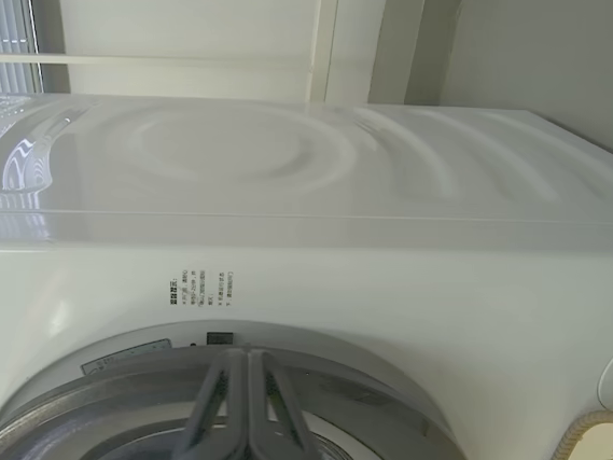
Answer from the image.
- Find the distance between the surface at x=476, y=288 and the camera. Give it in centimeters. Number only.
= 39.0
- Distance between the surface at x=18, y=434 and the surface at x=474, y=455 please
Give it in centimeters. Number only.
= 38.5
- What's the range from the camera to the surface at x=171, y=32? Give it in centimeters. Number only.
= 101.4
- Camera distance of the surface at x=51, y=217? Give it in centimeters. Number only.
= 35.7
- Estimate the distance between the camera and the surface at x=18, y=434. Give it in centimeters. Number only.
= 33.7
